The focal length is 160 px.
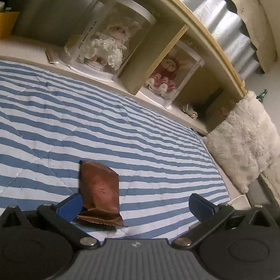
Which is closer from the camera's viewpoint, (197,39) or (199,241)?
(199,241)

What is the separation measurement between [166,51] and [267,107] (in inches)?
43.45

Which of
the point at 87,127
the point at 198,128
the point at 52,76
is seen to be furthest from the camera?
the point at 198,128

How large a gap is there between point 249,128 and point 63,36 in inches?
32.06

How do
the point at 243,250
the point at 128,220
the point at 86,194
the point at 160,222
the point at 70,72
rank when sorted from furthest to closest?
the point at 70,72 → the point at 160,222 → the point at 128,220 → the point at 86,194 → the point at 243,250

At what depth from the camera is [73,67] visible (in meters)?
0.340

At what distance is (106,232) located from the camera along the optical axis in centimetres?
14.5

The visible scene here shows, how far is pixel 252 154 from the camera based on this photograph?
1.877 ft

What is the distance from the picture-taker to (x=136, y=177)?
235mm

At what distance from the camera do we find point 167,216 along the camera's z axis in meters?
0.225

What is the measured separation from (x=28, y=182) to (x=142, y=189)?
0.512ft

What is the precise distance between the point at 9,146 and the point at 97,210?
11.4 cm

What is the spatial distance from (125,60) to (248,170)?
0.651 metres

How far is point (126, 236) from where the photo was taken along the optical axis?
157 mm

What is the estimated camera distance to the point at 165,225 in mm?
209

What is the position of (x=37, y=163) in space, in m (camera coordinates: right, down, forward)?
(-0.107, 0.022, 0.141)

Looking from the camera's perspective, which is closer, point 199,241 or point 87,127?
point 199,241

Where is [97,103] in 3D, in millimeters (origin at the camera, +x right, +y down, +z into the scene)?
(-81, -72, 301)

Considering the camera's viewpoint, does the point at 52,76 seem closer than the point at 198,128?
Yes

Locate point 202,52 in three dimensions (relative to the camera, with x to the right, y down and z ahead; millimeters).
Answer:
(216, -305, 466)

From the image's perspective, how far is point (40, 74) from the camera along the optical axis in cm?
24.3

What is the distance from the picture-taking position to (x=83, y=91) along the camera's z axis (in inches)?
11.69

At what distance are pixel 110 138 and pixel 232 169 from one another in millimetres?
585
